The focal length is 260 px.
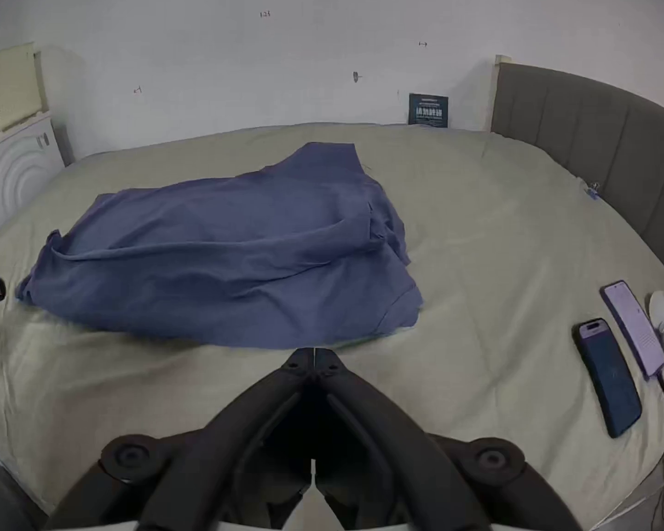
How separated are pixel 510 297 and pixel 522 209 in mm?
221

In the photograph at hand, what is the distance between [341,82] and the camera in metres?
0.838

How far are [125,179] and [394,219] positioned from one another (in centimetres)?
71.9

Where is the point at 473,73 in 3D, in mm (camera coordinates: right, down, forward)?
(603, -767, 780)

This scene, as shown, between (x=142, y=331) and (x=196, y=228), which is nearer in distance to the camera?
(x=142, y=331)

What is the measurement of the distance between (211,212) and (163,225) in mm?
82

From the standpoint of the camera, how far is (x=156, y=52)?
26.33 inches

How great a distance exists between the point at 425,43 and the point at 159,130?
1.210 m

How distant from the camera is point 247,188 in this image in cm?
42.2

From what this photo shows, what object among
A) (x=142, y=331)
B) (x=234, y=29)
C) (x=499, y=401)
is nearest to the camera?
(x=499, y=401)

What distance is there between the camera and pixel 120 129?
877mm

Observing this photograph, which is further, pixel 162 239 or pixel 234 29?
pixel 234 29

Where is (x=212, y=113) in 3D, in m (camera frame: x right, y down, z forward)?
(-0.495, -0.623, 0.887)

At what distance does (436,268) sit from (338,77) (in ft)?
2.932

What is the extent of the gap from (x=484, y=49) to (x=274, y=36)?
2.809 ft

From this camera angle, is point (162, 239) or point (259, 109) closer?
point (162, 239)

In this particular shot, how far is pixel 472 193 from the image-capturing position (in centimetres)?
42.4

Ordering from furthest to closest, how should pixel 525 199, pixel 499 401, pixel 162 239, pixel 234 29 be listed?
pixel 234 29
pixel 525 199
pixel 162 239
pixel 499 401

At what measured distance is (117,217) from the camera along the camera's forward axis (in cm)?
37.2

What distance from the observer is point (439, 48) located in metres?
0.728

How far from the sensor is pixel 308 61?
779mm

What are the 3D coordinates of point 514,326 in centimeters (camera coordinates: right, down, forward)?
(19.5, 7.0, 23.5)

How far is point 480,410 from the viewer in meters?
0.180
